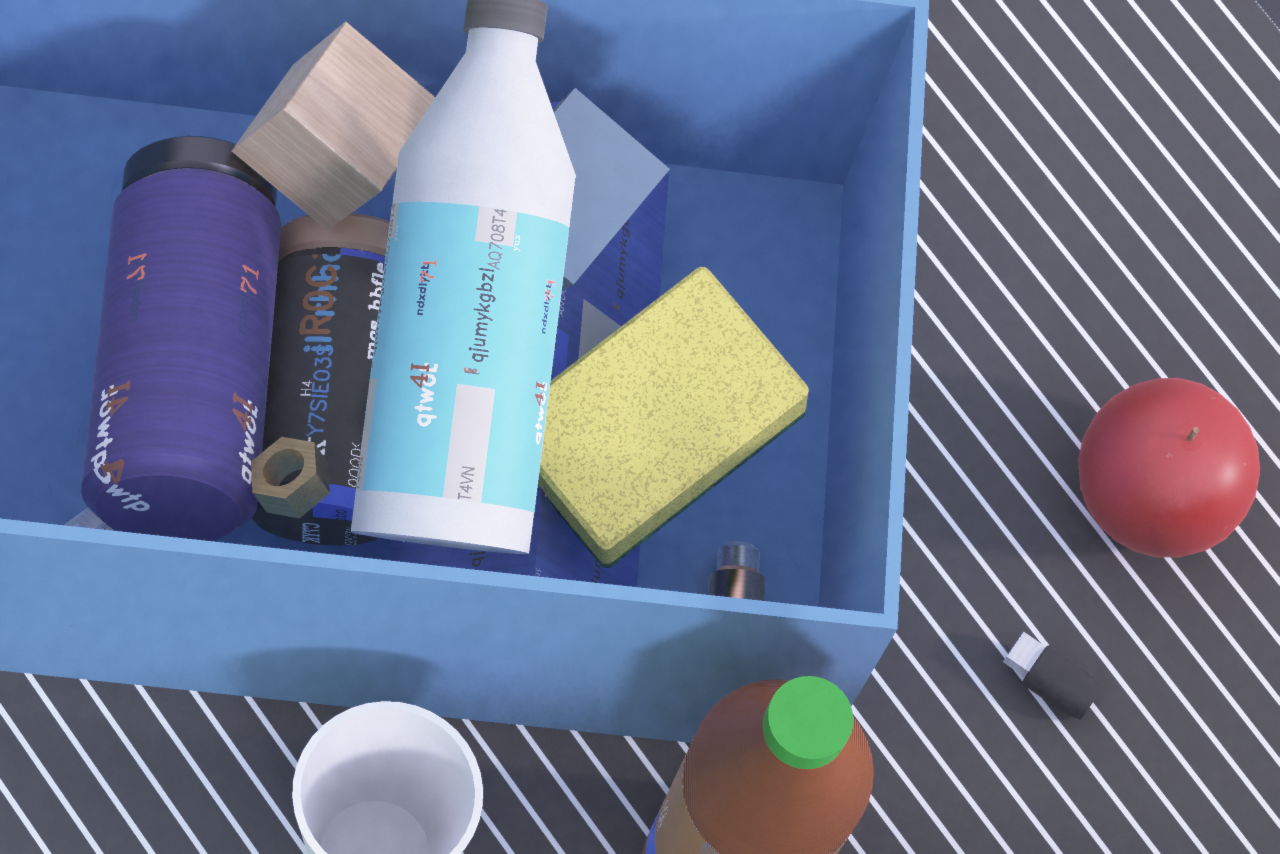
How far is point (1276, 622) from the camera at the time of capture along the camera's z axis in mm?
1581

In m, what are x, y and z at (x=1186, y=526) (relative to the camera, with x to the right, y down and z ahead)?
(0.222, 0.040, 1.534)

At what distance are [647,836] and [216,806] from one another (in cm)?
17.2

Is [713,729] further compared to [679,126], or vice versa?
[679,126]

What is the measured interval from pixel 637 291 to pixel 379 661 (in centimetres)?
19.2

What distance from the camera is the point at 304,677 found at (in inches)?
58.55

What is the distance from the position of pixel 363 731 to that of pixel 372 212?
260 millimetres

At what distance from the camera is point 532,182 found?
137.3 cm

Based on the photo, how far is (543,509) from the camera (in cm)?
145.1

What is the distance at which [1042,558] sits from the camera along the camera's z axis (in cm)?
157.8

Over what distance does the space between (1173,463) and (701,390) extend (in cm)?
21.4

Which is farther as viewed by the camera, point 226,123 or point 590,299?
point 226,123

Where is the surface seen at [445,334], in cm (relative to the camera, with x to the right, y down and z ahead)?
(-7.0, -3.3, 136.4)

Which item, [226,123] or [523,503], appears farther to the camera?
[226,123]

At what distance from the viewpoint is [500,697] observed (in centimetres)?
149.3

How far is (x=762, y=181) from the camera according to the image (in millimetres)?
1622

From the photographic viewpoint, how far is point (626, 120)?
1583 millimetres

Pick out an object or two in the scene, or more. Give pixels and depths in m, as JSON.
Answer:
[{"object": "nut", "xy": [281, 466], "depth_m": 1.418}, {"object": "bottle", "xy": [769, 775], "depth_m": 1.336}]
